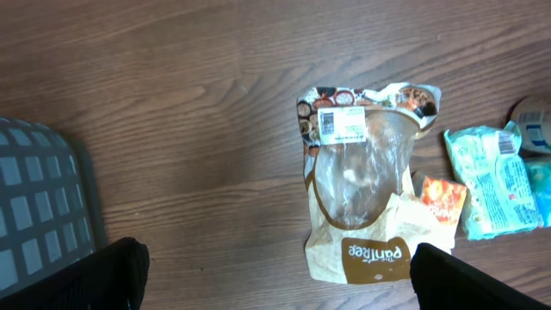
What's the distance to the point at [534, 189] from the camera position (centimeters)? 29.9 cm
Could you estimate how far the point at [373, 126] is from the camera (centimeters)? 28.4 cm
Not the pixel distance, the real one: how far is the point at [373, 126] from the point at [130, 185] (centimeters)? 29.0 cm
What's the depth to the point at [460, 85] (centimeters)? 31.9 cm
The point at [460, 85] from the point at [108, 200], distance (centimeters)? 44.1 cm
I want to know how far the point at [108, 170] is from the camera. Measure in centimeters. 34.0 cm
